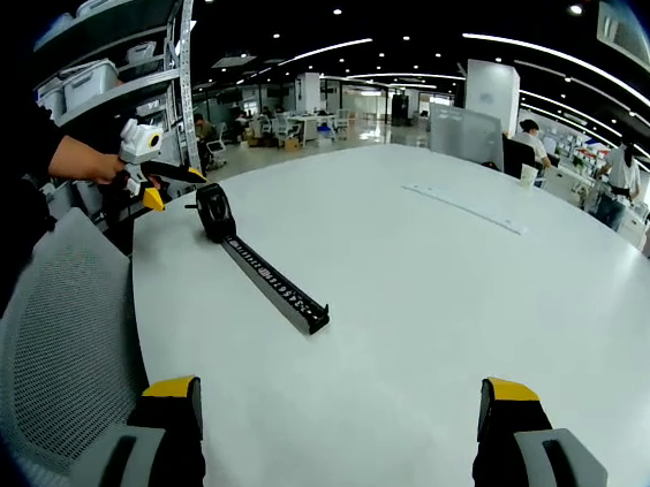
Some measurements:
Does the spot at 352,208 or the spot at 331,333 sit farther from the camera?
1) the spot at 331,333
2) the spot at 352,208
2) the spot at 352,208
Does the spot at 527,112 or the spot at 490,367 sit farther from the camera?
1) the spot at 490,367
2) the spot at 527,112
2) the spot at 527,112
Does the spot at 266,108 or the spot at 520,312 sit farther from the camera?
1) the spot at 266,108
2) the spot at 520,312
1) the spot at 266,108
